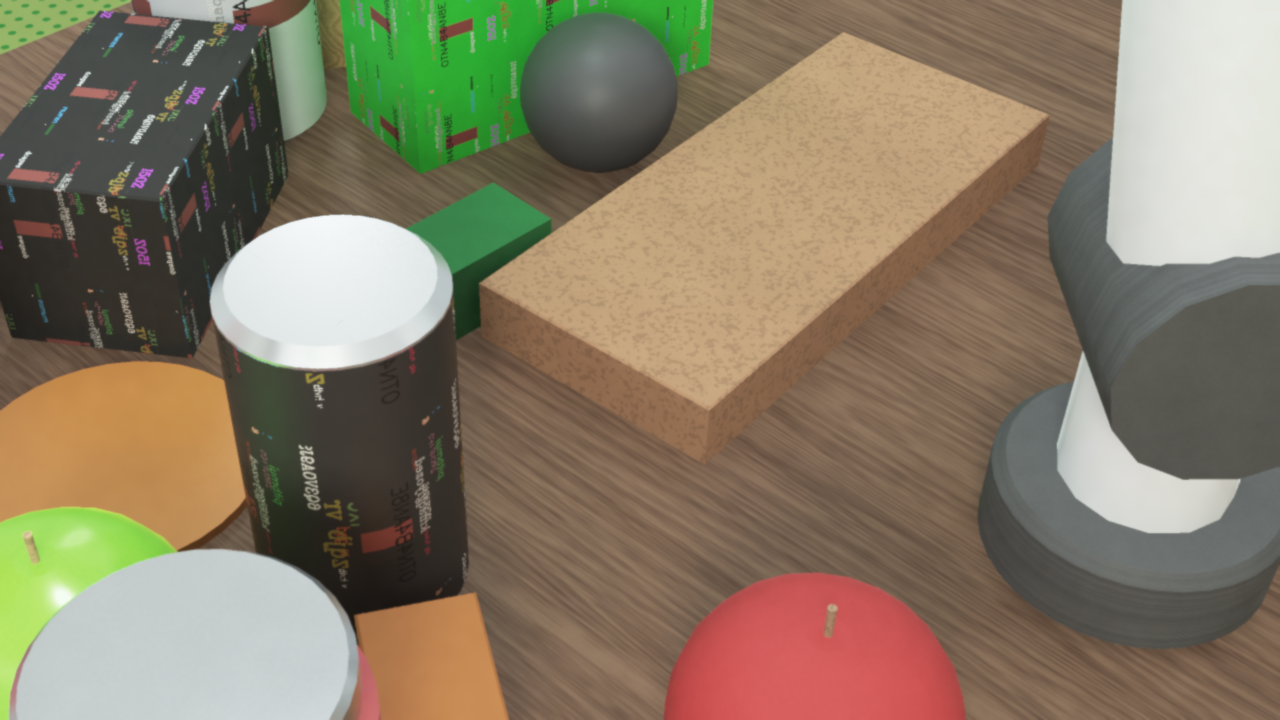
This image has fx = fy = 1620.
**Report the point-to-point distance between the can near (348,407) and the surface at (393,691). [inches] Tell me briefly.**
About 3.2 inches apart.

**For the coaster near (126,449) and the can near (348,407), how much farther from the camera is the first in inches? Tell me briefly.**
The coaster near (126,449) sits 5.0 inches further back.

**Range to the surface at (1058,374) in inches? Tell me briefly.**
Approximately 24.0 inches.

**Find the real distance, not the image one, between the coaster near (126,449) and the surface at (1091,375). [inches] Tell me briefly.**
About 12.7 inches, straight-line.

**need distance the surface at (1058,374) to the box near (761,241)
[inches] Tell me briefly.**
Roughly 4.8 inches.

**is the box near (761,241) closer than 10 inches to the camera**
No

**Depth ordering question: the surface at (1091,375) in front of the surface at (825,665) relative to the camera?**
No

